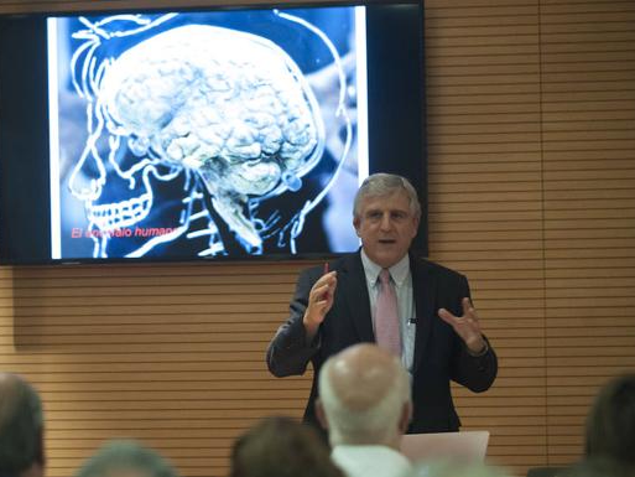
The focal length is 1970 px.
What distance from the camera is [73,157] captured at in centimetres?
1099

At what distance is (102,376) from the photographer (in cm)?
1135

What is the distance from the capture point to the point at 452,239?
36.1 ft

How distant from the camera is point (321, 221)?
10759 millimetres

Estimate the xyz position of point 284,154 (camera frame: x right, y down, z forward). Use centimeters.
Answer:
(-18, -46, 1080)

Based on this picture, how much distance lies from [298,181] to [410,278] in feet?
11.8

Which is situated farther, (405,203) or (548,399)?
(548,399)

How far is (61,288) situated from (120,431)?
0.90 meters

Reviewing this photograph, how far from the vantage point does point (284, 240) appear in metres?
10.8

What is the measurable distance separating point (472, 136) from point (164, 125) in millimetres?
1718

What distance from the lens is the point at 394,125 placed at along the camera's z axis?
10.7 m

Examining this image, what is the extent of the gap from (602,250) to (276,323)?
1873 millimetres

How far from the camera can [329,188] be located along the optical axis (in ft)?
35.3

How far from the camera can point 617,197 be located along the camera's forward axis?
10.9 m

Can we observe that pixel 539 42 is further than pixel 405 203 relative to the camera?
Yes

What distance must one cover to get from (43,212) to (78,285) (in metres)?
0.58

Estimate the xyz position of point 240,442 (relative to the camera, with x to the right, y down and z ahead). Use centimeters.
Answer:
(-11, 30, 289)

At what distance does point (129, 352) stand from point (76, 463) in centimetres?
74

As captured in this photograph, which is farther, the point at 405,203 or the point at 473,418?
the point at 473,418

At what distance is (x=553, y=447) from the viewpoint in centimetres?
1102

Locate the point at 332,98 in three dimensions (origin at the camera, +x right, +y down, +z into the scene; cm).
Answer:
(8, -77, 1076)
